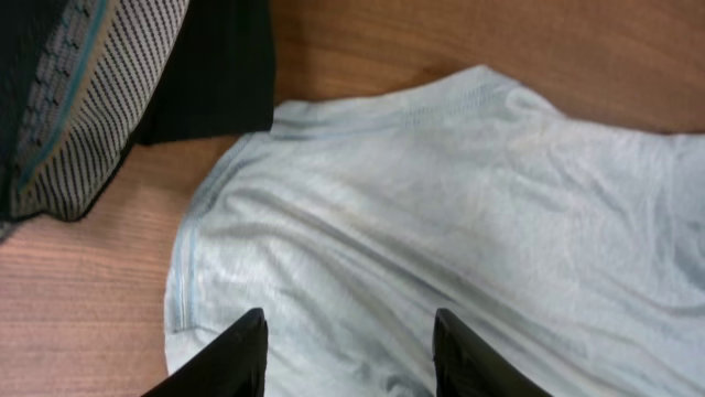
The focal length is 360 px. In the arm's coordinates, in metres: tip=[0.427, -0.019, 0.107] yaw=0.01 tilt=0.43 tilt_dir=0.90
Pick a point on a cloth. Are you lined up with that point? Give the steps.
Cloth: pixel (424, 199)
Going straight down, the gripper lands at: (294, 232)
Error right in the image ≈ 0.082 m
Error up in the image ≈ 0.017 m
Image right, in the arm's axes = (cos(yaw), sin(yaw)) = (cos(0.01), sin(0.01)) = (1.000, 0.010)
Image up, in the arm's axes = (-sin(yaw), cos(yaw)) = (-0.010, 1.000)
Move = error right × image right + error up × image up = 0.082 × (1.000, 0.010) + 0.017 × (-0.010, 1.000) = (0.082, 0.018) m
New position = tip + move = (0.427, -0.019) + (0.082, 0.018) = (0.509, -0.001) m
Length of the move = √(0.082² + 0.018²) = 0.084 m
Lined up (within 0.02 m)? 0.084 ≥ 0.02, so no
